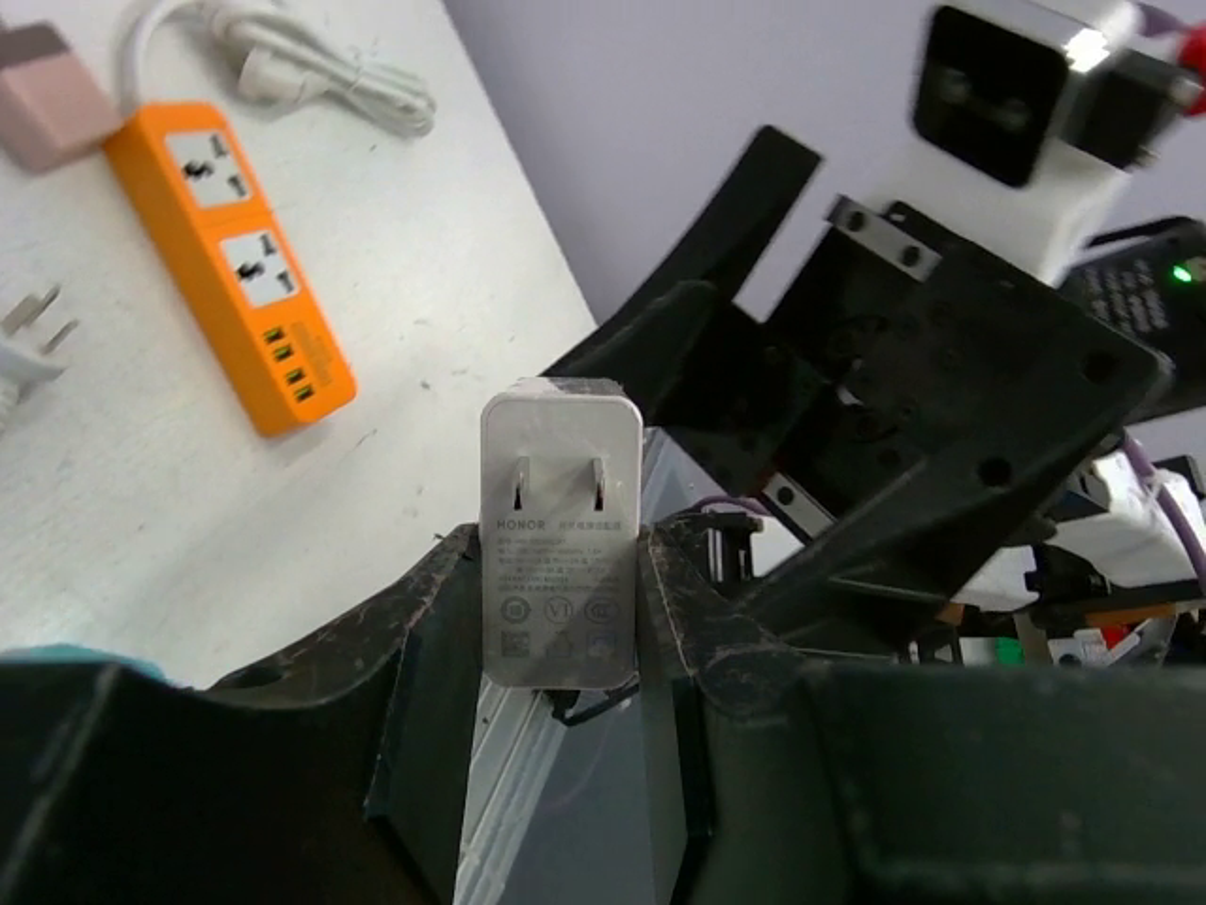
Q1. Someone wants to drag the white charger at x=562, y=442 to the orange power strip. Do they drag it right or left in the picture?
A1. Left

Q2. Is the orange power strip closer to the camera or farther from it than the white charger?
A2. Farther

Q3. is the orange power strip too wide for a gripper opening of 2 cm? Return a boolean.
A3. True

Q4. Assuming the orange power strip stays put, should the white charger be carried down or up in the picture to reach it?
A4. Up

